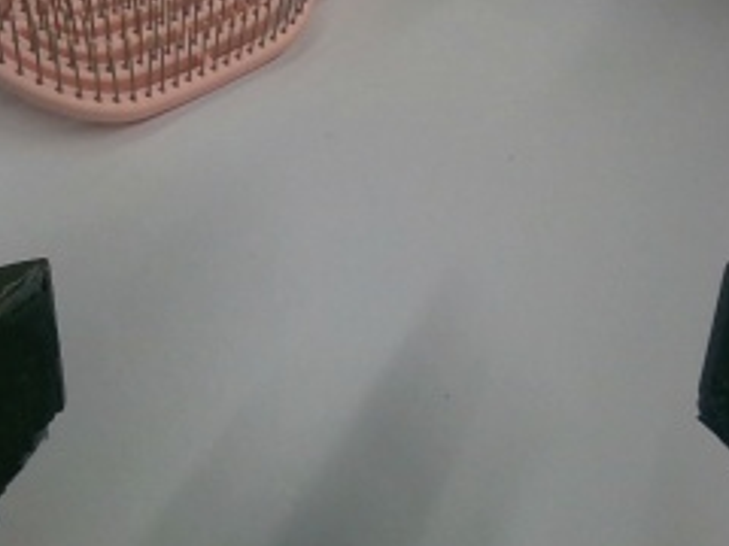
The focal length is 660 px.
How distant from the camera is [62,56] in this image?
0.180 metres

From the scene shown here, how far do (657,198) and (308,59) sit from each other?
12.6 centimetres

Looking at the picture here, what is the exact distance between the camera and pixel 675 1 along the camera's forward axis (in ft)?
0.993

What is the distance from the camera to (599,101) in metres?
0.247

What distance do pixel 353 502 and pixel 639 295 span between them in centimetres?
10.7

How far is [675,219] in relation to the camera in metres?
0.221

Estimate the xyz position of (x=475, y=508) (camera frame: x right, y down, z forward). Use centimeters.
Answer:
(2.4, 5.2, 15.1)

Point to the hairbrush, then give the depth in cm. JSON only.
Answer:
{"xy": [135, 4], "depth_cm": 19.5}

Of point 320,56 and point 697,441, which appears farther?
point 320,56

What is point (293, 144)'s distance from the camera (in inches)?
7.76

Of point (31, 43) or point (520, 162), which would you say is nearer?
point (31, 43)

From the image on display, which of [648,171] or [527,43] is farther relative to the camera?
[527,43]

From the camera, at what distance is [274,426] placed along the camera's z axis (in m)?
0.149

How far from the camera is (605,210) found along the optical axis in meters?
0.215

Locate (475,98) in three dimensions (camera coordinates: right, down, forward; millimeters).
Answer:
(38, -61, 230)

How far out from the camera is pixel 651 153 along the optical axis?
9.32 inches

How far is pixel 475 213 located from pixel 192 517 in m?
0.116

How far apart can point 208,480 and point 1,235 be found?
0.080 metres
